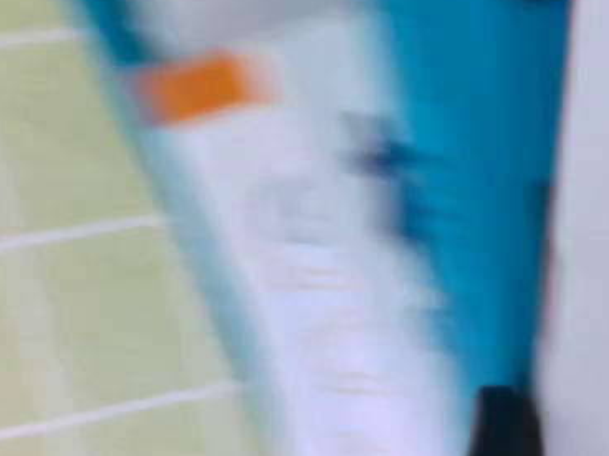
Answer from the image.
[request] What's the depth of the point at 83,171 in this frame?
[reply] Roughly 0.303 meters.
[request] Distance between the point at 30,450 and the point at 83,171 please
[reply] Roughly 0.091 meters.
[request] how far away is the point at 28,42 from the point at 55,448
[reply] Roughly 0.127 meters.
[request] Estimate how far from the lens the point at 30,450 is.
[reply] Roughly 0.324 meters.
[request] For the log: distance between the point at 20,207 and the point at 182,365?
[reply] Roughly 0.070 meters.
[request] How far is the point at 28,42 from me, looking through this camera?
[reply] Roughly 0.293 meters.
